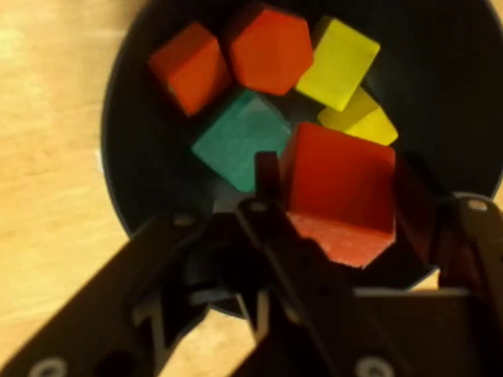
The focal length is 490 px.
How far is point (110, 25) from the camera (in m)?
0.231
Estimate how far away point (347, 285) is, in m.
0.089
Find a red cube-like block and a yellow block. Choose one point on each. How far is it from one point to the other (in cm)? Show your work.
Red cube-like block: at (268, 36), depth ≈ 20.8 cm
Yellow block: at (348, 50), depth ≈ 22.5 cm
Offset across the image ≈ 3.7 cm
Depth offset = 22.5 - 20.8 = 1.7 cm
Distance = √(offset across the image² + depth offset²) = √(3.7² + 1.7²) = 4.1 cm
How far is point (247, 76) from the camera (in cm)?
21.3
